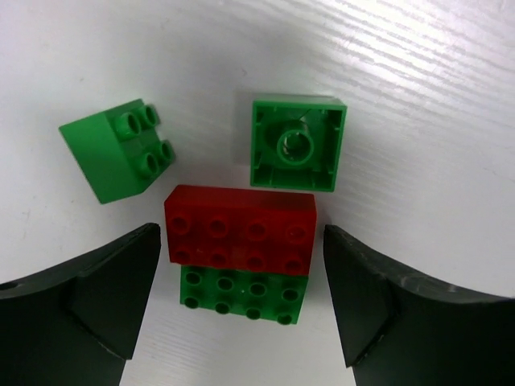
[request] Scrolling through this picture from its lower end, which of the small green brick at (115, 145) or the red lego at (258, 231) do you come across first?
A. the red lego
B. the small green brick
[reply] A
[request] To make the small green brick at (115, 145) bump the red lego at (258, 231) by a sideways shove, should the shove go leftward or rightward, as the camera sees it?
A. rightward
B. leftward
[reply] A
[request] Would a person facing the camera see the red lego at (258, 231) to the left of the small green brick at (115, 145)?
A. no
B. yes
[reply] B
